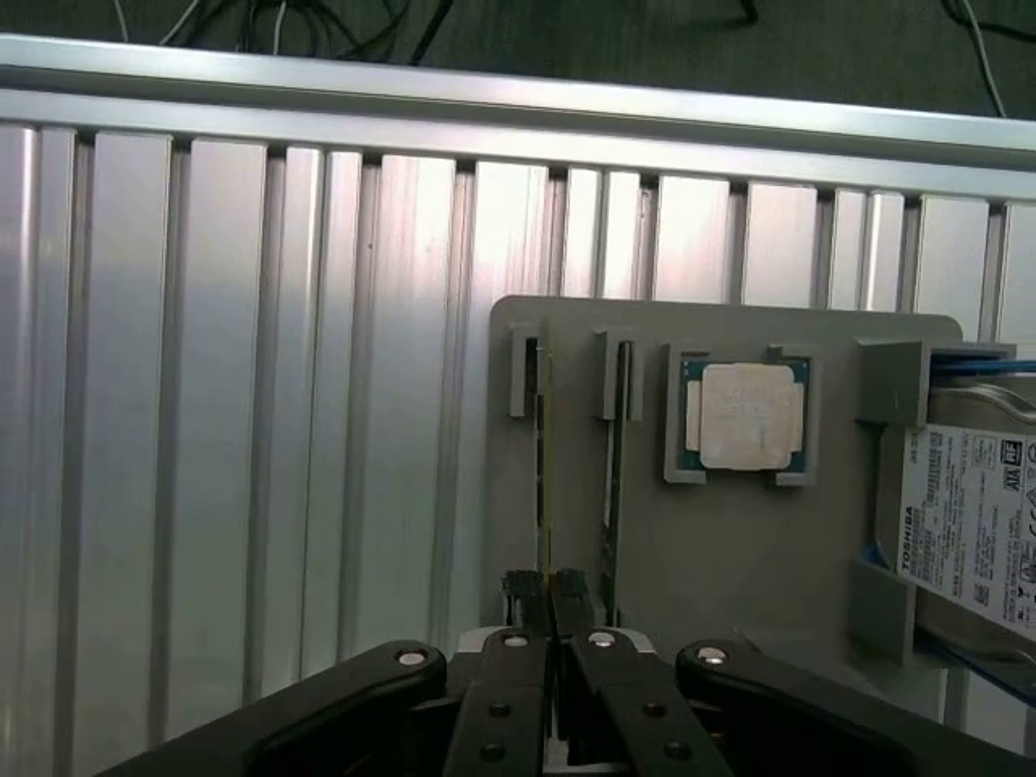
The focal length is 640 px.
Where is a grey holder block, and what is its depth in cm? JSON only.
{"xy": [883, 599], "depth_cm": 25.4}
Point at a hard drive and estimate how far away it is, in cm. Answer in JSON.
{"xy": [988, 413], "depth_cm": 21.4}
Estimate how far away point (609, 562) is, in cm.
26.2
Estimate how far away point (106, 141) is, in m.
0.265
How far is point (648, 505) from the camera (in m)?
0.272
